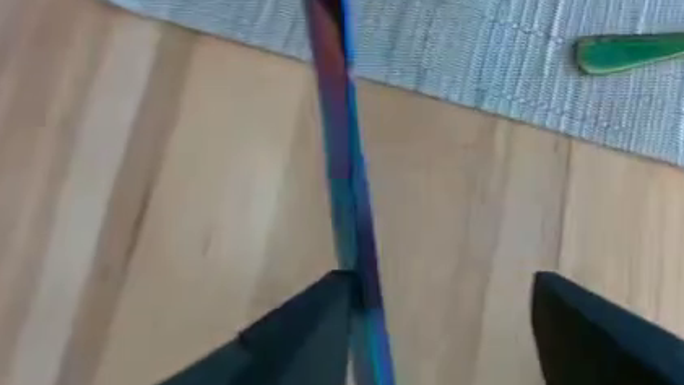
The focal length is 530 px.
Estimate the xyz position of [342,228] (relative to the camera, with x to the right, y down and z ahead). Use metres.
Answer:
(0.001, 0.011, 0.157)

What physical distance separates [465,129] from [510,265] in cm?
4.5

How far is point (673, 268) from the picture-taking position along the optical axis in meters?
0.154

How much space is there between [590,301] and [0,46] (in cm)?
17.9

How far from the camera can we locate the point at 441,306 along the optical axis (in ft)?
0.512

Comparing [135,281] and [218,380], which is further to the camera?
[135,281]

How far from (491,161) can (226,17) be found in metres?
0.093

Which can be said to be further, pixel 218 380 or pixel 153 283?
pixel 153 283

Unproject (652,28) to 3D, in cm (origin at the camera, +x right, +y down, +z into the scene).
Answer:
(10.3, -5.5, 16.6)

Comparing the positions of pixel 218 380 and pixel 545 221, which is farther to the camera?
pixel 545 221

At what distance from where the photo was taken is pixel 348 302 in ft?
0.311

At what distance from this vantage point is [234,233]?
0.160m

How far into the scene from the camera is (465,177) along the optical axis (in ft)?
0.526

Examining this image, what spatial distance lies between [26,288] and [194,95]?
73 mm

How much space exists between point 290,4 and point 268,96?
30mm

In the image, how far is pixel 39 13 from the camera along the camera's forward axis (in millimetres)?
174

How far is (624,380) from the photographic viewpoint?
67 millimetres

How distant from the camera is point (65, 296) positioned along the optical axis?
160 mm

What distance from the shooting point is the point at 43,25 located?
173 mm

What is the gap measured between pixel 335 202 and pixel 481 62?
6.4 centimetres

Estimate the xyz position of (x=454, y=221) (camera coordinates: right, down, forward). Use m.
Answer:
(0.035, 0.009, 0.159)
